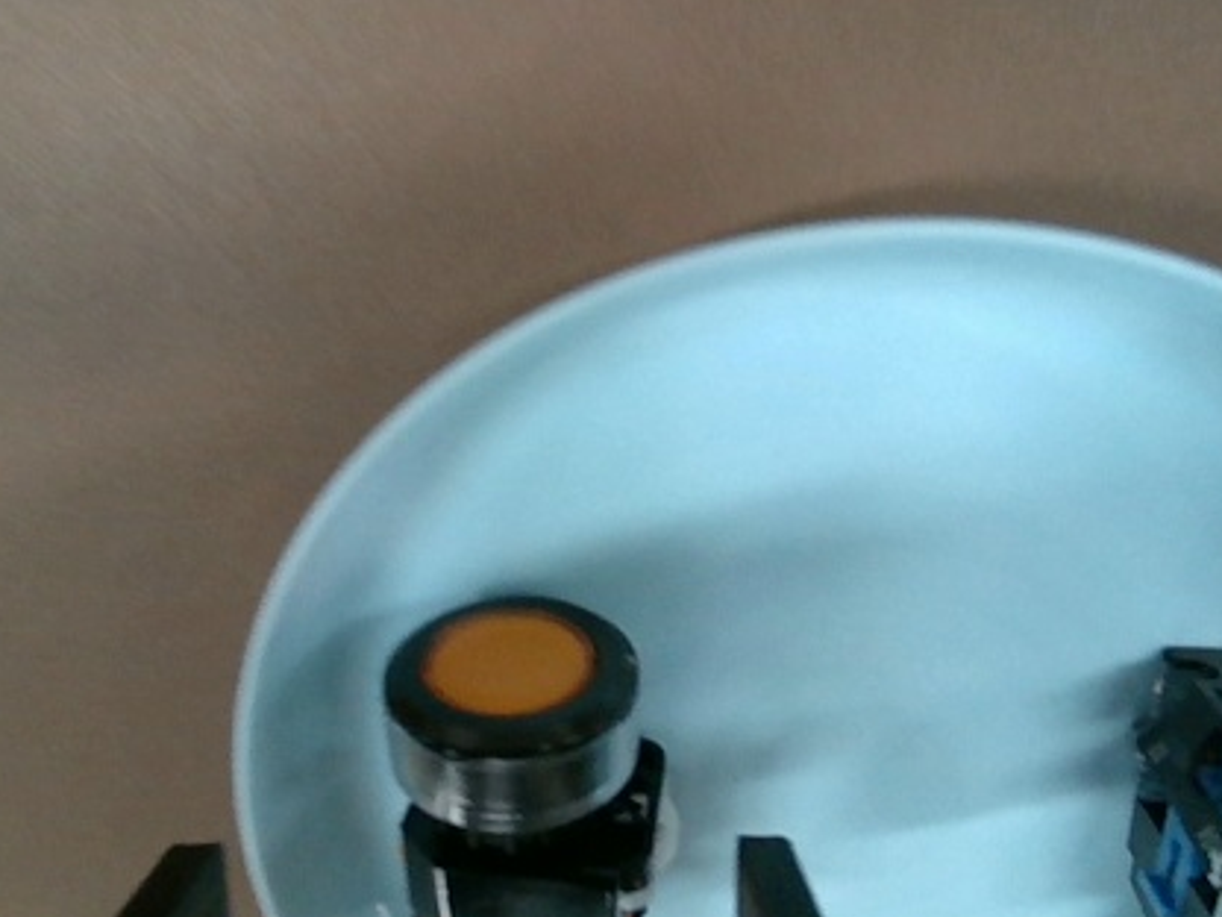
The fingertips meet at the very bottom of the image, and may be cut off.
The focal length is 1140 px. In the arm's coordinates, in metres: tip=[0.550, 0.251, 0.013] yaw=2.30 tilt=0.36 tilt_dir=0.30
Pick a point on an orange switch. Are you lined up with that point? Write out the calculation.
Orange switch: pixel (512, 821)
Spot straight below the gripper: (487, 887)
Error right in the image: about 0.007 m
Error up in the image: about 0.022 m
Image right, in the arm's axes = (cos(yaw), sin(yaw)) = (cos(2.30), sin(2.30)) = (-0.666, 0.746)
Image up, in the arm's axes = (-sin(yaw), cos(yaw)) = (-0.746, -0.666)
Move = error right * image right + error up * image up = 0.007 * (-0.666, 0.746) + 0.022 * (-0.746, -0.666) = (-0.021, -0.009) m
Goal = tip + move = (0.550, 0.251) + (-0.021, -0.009) = (0.529, 0.242) m
Length of the move = sqrt((-0.021)^2 + (-0.009)^2) = 0.023 m
Lined up (within 0.02 m)? 0.023 >= 0.02, so no
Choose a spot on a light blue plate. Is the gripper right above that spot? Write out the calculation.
Light blue plate: pixel (932, 501)
Spot straight below the gripper: (487, 887)
Error right in the image: about 0.059 m
Error up in the image: about 0.054 m
Image right, in the arm's axes = (cos(yaw), sin(yaw)) = (cos(2.30), sin(2.30)) = (-0.666, 0.746)
Image up, in the arm's axes = (-sin(yaw), cos(yaw)) = (-0.746, -0.666)
Move = error right * image right + error up * image up = 0.059 * (-0.666, 0.746) + 0.054 * (-0.746, -0.666) = (-0.080, 0.008) m
Goal = tip + move = (0.550, 0.251) + (-0.080, 0.008) = (0.470, 0.259) m
Length of the move = sqrt((-0.080)^2 + 0.008^2) = 0.080 m
Lined up (within 0.02 m)? 0.080 >= 0.02, so no
